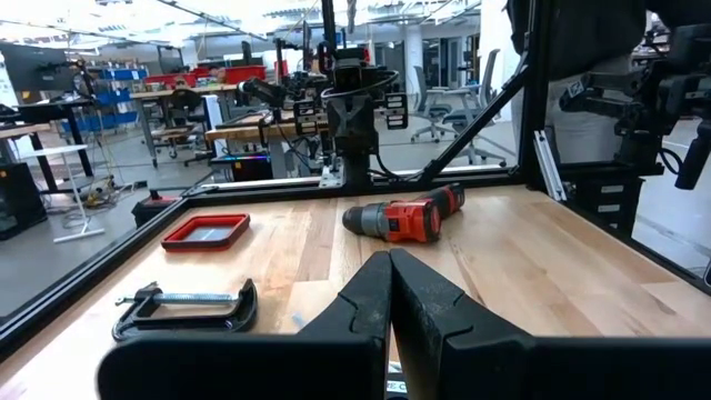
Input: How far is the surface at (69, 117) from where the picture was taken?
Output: About 419.1 cm
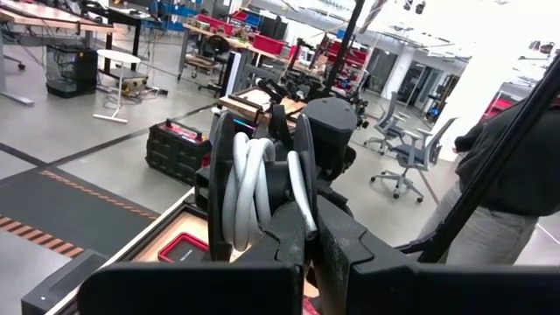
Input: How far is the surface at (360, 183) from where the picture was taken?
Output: About 379.0 cm
